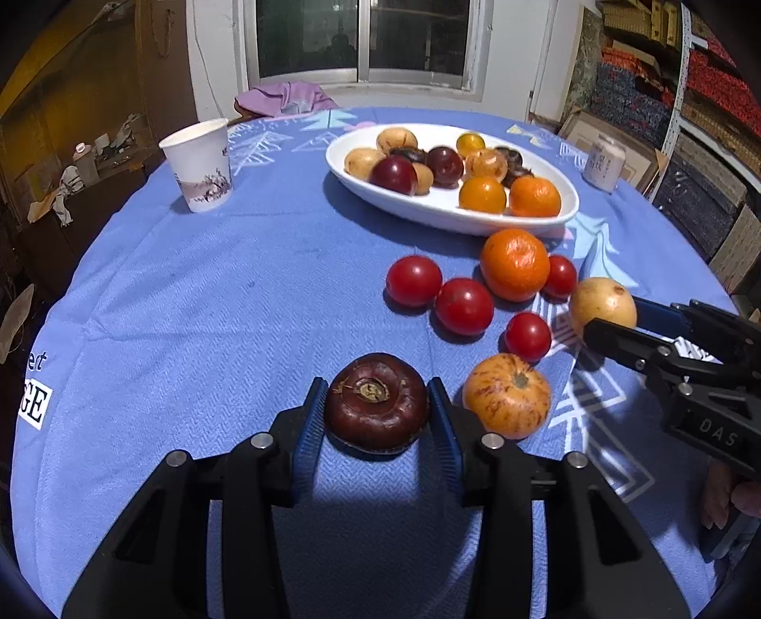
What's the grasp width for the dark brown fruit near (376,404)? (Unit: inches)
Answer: 1.6 inches
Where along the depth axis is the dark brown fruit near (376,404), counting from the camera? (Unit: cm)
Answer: 10.5 centimeters
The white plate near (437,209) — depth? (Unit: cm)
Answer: 17.5 centimeters
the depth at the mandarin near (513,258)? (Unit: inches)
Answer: 6.1 inches
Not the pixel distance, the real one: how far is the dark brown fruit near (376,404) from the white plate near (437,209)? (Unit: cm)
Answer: 12.8 centimeters
